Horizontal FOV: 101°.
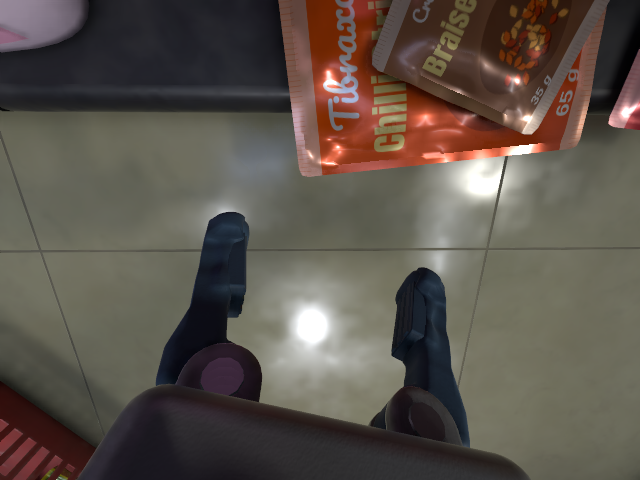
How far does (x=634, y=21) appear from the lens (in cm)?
20.0

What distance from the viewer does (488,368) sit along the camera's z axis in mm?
427

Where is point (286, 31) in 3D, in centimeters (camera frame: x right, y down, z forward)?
(-2.4, -14.8, 18.7)

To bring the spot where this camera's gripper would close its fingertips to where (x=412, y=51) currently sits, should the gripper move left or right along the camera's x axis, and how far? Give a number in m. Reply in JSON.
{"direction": "right", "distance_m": 0.056}

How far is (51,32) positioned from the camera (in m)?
0.179

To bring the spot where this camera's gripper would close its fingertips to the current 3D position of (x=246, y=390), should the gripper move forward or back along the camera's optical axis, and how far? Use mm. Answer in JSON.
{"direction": "back", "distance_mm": 65}

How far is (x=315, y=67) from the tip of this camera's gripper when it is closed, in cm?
14.7

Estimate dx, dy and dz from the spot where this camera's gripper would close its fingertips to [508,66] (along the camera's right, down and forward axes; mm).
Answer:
(119, -122, 49)

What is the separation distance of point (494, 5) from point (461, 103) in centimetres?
5.4

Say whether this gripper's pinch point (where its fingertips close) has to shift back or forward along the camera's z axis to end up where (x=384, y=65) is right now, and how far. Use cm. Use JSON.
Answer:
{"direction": "forward", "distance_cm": 5.4}

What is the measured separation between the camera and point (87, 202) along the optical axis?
0.331 meters

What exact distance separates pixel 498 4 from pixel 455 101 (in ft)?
0.179

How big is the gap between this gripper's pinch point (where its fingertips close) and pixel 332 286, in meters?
0.259

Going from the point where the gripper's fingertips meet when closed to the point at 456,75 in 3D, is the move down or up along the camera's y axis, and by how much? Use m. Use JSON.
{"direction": "up", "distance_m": 0.119}

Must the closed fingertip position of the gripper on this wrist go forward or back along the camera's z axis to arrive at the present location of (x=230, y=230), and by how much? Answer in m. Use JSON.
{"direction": "back", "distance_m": 0.022}

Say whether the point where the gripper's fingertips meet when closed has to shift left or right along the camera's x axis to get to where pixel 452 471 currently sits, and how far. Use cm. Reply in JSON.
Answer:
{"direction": "right", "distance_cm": 1.8}

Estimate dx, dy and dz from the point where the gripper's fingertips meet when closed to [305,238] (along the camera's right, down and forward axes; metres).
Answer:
(-0.023, -0.011, 0.229)

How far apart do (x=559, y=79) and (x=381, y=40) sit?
0.415ft

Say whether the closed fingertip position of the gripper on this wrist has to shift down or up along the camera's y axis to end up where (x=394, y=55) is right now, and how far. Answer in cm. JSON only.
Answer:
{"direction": "up", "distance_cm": 13.1}

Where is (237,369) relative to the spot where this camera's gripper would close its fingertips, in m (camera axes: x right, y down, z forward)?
(-0.023, 0.021, -0.062)
